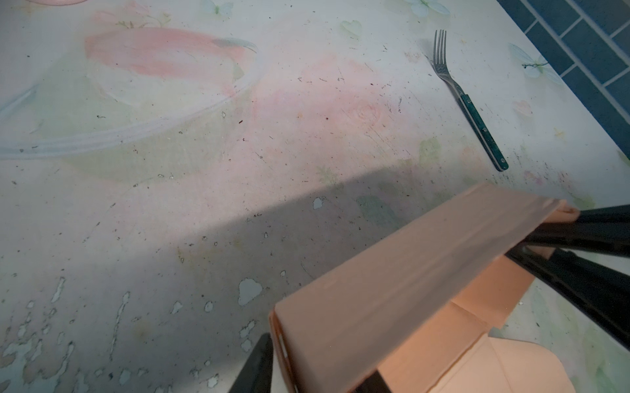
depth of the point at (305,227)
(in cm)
Maybe 21.6 cm.
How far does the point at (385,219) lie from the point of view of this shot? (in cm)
Depth: 23.6 cm.
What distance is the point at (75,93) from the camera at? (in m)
Around 0.219 m.
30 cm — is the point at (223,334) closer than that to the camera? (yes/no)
yes
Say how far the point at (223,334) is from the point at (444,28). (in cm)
~55.9 cm
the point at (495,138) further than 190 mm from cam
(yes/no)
yes
